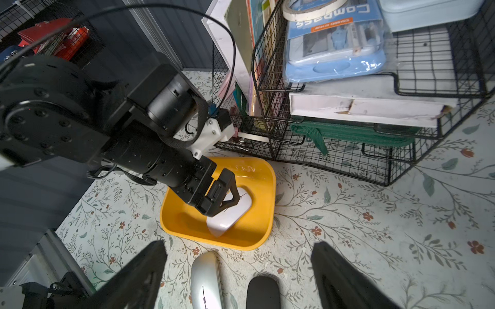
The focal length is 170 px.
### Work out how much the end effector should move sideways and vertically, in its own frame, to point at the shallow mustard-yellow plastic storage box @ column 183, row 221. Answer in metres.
left by 0.13 and down by 0.21

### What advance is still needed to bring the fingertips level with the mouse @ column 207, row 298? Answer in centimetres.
11

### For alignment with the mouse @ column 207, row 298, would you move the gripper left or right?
left

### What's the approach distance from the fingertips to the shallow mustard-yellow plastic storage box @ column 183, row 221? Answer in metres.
0.21

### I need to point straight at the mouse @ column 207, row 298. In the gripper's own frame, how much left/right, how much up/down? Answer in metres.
left by 0.06 and down by 0.27

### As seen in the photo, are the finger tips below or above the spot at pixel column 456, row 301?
above

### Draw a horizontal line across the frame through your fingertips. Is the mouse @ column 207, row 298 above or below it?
below

